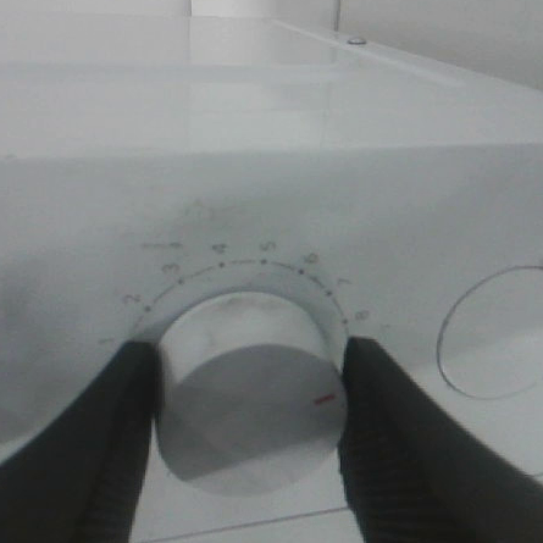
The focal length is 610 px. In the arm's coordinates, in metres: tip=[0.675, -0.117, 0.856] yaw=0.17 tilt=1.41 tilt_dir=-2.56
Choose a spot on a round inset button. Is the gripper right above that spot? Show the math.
Round inset button: pixel (510, 334)
Where the gripper would land: (242, 389)
Error right in the picture ≈ -0.009 m (measured parallel to the ground, though from here the point appears right of the landing spot)
Error up in the picture ≈ -0.010 m (measured parallel to the ground, though from here the point appears above the landing spot)
Picture right, in the arm's axes = (cos(yaw), sin(yaw)) = (cos(0.17), sin(0.17)) = (0.986, 0.169)
Picture up, in the arm's axes = (-sin(yaw), cos(yaw)) = (-0.169, 0.986)
Move = error right × picture right + error up × picture up = -0.009 × (0.986, 0.169) + (-0.010) × (-0.169, 0.986) = (-0.007, -0.011) m
New position = tip + move = (0.675, -0.117) + (-0.007, -0.011) = (0.668, -0.128) m
Length of the move = √((-0.007)² + (-0.011)²) = 0.013 m
Lined up (within 0.02 m)? 0.013 < 0.02, so yes
